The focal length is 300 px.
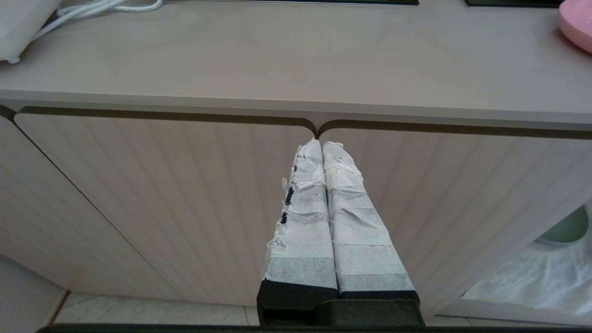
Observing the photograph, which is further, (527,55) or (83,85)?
(527,55)

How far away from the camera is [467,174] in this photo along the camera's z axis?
0.409m

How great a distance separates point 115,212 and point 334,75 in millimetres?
480

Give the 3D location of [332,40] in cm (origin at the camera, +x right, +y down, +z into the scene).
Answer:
(5.1, -18.3, 43.0)

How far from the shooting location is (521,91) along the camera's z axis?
0.356m

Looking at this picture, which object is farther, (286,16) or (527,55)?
(286,16)

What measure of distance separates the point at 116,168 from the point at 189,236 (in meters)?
0.223

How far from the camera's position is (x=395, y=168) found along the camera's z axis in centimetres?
41.0

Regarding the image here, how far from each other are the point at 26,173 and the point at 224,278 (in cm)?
49.4

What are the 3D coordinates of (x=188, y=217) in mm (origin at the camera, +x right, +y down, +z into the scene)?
(-201, 91, 560)

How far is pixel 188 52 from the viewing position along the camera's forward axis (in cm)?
41.0

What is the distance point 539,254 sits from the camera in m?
0.677

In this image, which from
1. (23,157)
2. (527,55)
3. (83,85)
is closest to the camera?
(83,85)

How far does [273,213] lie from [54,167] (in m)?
0.353

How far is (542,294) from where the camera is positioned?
739mm

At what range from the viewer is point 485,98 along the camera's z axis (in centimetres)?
34.8

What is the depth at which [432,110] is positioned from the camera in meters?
0.339
